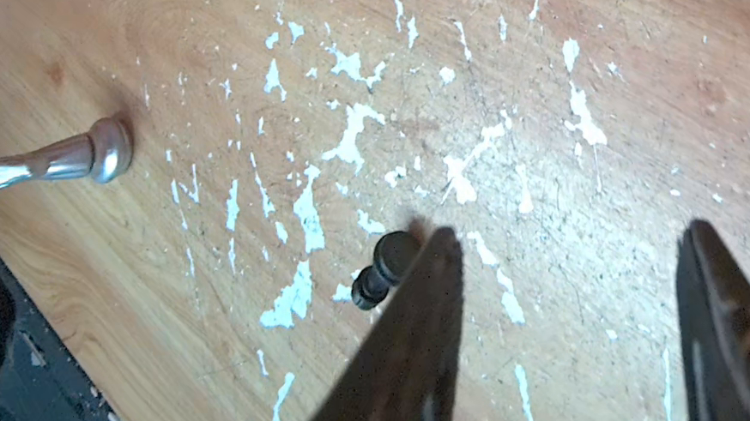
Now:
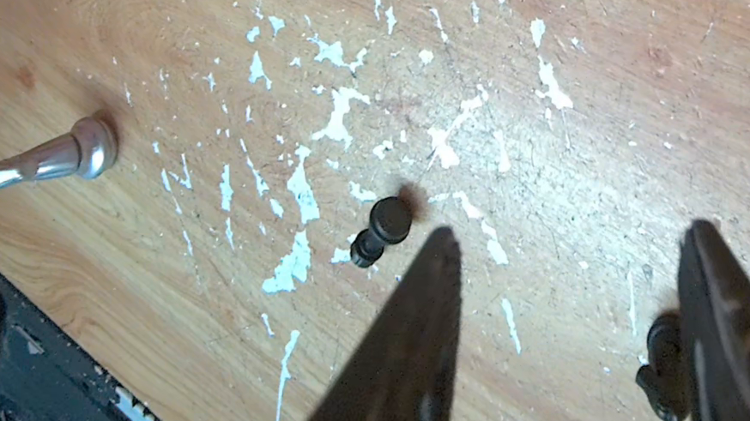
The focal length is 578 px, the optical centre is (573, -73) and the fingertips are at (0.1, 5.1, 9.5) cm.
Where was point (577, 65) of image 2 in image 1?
[614, 95]
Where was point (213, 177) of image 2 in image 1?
[220, 192]
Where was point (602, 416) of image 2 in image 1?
out of view
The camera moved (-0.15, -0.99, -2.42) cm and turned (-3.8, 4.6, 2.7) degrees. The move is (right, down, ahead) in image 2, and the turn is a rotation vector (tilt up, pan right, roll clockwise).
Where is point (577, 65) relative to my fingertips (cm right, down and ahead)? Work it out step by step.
Match in image 1: (614, 95)
Lens distortion: small
Without the rotation = (614, 95) rotated by (3.8, -4.6, -2.7) degrees = (574, 53)
Parallax in y = 53 - 65 = -12 px
Pixels from centre = 53 - (-73) = 126 px
Depth = (focal length · move down - pixels from centre · move ahead) / parallax = (578 · (-0.99) - 126 · (-2.42)) / (-12) = (-572.22 - (-304.92)) / (-12) = -267.3 / (-12) = 22.3 cm
Right of the camera ≈ 0.2 cm
Down from the camera ≈ 5.0 cm
Offset = (right, down, depth) - fingertips = (0.2, 5.0, 22.3) - (0.1, 5.1, 9.5) = (0.1, -0.1, 12.8) cm
Between the fingers? no
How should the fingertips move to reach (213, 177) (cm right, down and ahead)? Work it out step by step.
Match in image 1: (220, 192)
Lens distortion: small
Without the rotation = (220, 192) rotated by (3.8, -4.6, -2.7) degrees = (177, 177)
Parallax in x = 177 - 213 = -36 px
Pixels from centre = 177 - 573 = -396 px
Depth = (focal length · move right - pixels from centre · move ahead) / parallax = (578 · (-0.15) - (-396) · (-2.42)) / (-36) = (-86.7 - 958.32) / (-36) = -1045.02 / (-36) = 29.0 cm
Right of the camera ≈ -18.1 cm
Down from the camera ≈ 11.7 cm
Offset = (right, down, depth) - fingertips = (-18.1, 11.7, 29.0) - (0.1, 5.1, 9.5) = (-18.2, 6.6, 19.5) cm
Between the fingers? no
